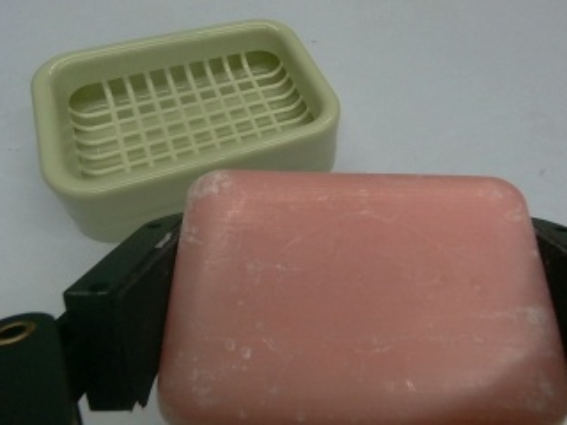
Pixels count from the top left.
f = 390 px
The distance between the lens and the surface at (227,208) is 7.7 cm.
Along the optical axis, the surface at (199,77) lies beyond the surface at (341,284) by 13.3 cm.
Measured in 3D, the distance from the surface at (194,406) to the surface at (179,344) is 1.0 cm.
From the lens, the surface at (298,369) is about 6.4 cm away.
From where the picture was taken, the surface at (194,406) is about 6.3 cm away.
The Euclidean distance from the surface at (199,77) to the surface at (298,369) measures 17.5 cm.
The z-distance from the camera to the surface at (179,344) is 6.8 cm.
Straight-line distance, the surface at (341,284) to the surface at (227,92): 15.4 cm.
